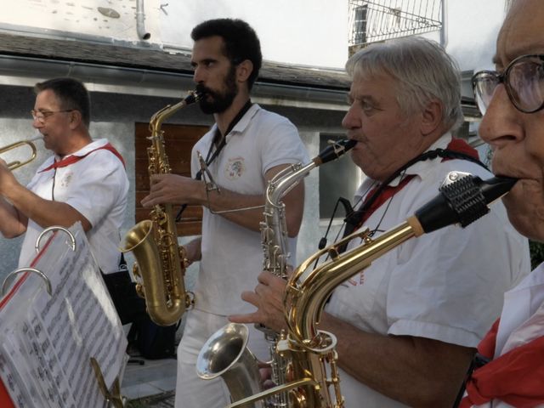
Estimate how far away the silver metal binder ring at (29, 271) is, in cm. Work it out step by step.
Edges: (1, 286), (52, 285)
Real size: about 11.5 cm
Apparent size = sqrt((52 - 1)^2 + (286 - 285)^2) = 51 px
Focal length: about 650 px
Distance from the camera = focal length * real size / apparent size = 650 * 11.5 / 51 = 146.6 cm
